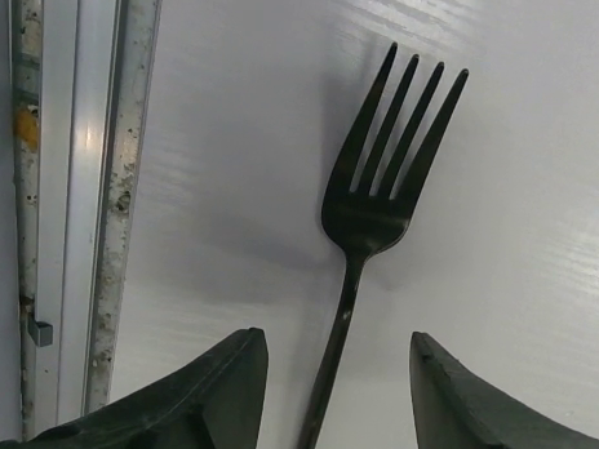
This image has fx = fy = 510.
is it lined up with the dark fork at (364,221) within 1 cm or not
=> No
How far forward along the approach axis does the dark fork at (364,221) sit relative to the gripper's fingertips in cm? Use a full sentence.
=> The approach depth from the fingertips to the dark fork at (364,221) is about 2.6 cm.
